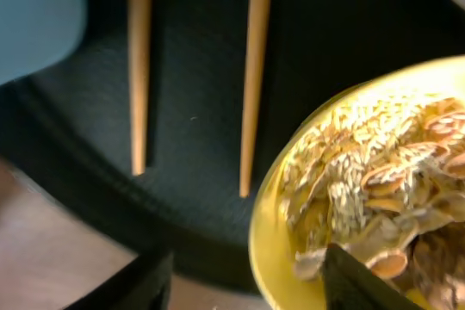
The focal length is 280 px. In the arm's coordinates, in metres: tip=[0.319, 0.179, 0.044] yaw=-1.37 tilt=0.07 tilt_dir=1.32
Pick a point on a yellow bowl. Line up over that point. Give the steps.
Yellow bowl: pixel (273, 232)
Where the gripper would land: (252, 185)
Offset right in the picture: about 0.010 m
Offset up in the picture: about -0.005 m
Picture right, in the arm's axes = (cos(yaw), sin(yaw)) = (cos(-1.37), sin(-1.37)) = (0.199, -0.980)
Picture up, in the arm's axes = (-sin(yaw), cos(yaw)) = (0.980, 0.199)
Move = offset right * picture right + offset up * picture up = 0.010 * (0.199, -0.980) + (-0.005) * (0.980, 0.199) = (-0.003, -0.011) m
Target = tip + move = (0.319, 0.179) + (-0.003, -0.011) = (0.316, 0.168) m
Length of the move = sqrt((-0.003)^2 + (-0.011)^2) = 0.011 m
Already lined up (within 0.02 m)? 0.011 < 0.02, so yes
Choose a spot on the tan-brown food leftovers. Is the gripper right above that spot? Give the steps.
Tan-brown food leftovers: pixel (395, 172)
Where the gripper would land: (252, 185)
Offset right in the picture: about 0.058 m
Offset up in the picture: about 0.019 m
Picture right, in the arm's axes = (cos(yaw), sin(yaw)) = (cos(-1.37), sin(-1.37)) = (0.199, -0.980)
Picture up, in the arm's axes = (-sin(yaw), cos(yaw)) = (0.980, 0.199)
Move = offset right * picture right + offset up * picture up = 0.058 * (0.199, -0.980) + 0.019 * (0.980, 0.199) = (0.030, -0.053) m
Target = tip + move = (0.319, 0.179) + (0.030, -0.053) = (0.349, 0.126) m
Length of the move = sqrt(0.030^2 + (-0.053)^2) = 0.061 m
Lined up (within 0.02 m)? 0.061 >= 0.02, so no
